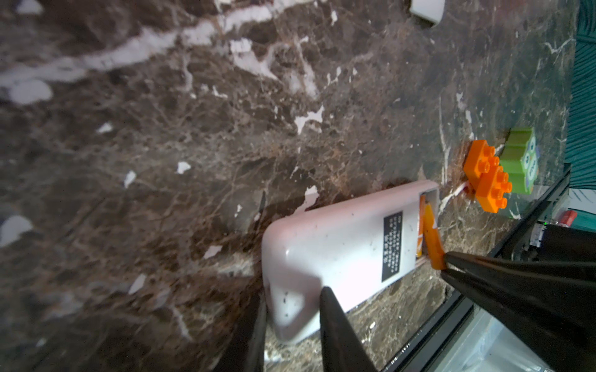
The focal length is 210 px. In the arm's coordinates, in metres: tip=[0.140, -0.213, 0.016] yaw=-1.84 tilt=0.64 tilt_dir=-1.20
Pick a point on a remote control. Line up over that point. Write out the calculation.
Remote control: at (338, 244)
Going straight down, the gripper lands at: (289, 300)
Gap right in the picture ≈ 0.022 m
Gap up in the picture ≈ 0.023 m
Picture right, in the arm's axes = (cos(yaw), sin(yaw)) = (cos(-1.84), sin(-1.84)) = (-0.266, -0.964)
Picture up, in the arm's axes = (-sin(yaw), cos(yaw)) = (0.964, -0.266)
Move = gap right × picture right + gap up × picture up = 0.022 × (-0.266, -0.964) + 0.023 × (0.964, -0.266) = (0.016, -0.027) m
New position = tip + move = (0.140, -0.213) + (0.016, -0.027) = (0.156, -0.240) m
Distance to move = √(0.016² + (-0.027)²) = 0.031 m
Lined up already (within 0.02 m)? 0.031 ≥ 0.02, so no
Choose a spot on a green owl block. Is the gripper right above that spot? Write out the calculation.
Green owl block: at (519, 161)
Going straight down, the gripper lands at: (289, 300)
Gap right in the picture ≈ 0.288 m
Gap up in the picture ≈ 0.055 m
Picture right, in the arm's axes = (cos(yaw), sin(yaw)) = (cos(-1.84), sin(-1.84)) = (-0.266, -0.964)
Picture up, in the arm's axes = (-sin(yaw), cos(yaw)) = (0.964, -0.266)
Move = gap right × picture right + gap up × picture up = 0.288 × (-0.266, -0.964) + 0.055 × (0.964, -0.266) = (-0.024, -0.292) m
New position = tip + move = (0.140, -0.213) + (-0.024, -0.292) = (0.116, -0.505) m
Distance to move = √((-0.024)² + (-0.292)²) = 0.293 m
Lined up (within 0.02 m)? 0.293 ≥ 0.02, so no
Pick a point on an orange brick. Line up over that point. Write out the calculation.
Orange brick: at (486, 177)
Going straight down, the gripper lands at: (289, 300)
Gap right in the picture ≈ 0.207 m
Gap up in the picture ≈ 0.042 m
Picture right, in the arm's axes = (cos(yaw), sin(yaw)) = (cos(-1.84), sin(-1.84)) = (-0.266, -0.964)
Picture up, in the arm's axes = (-sin(yaw), cos(yaw)) = (0.964, -0.266)
Move = gap right × picture right + gap up × picture up = 0.207 × (-0.266, -0.964) + 0.042 × (0.964, -0.266) = (-0.015, -0.211) m
New position = tip + move = (0.140, -0.213) + (-0.015, -0.211) = (0.125, -0.424) m
Distance to move = √((-0.015)² + (-0.211)²) = 0.212 m
Lined up already (within 0.02 m)? 0.212 ≥ 0.02, so no
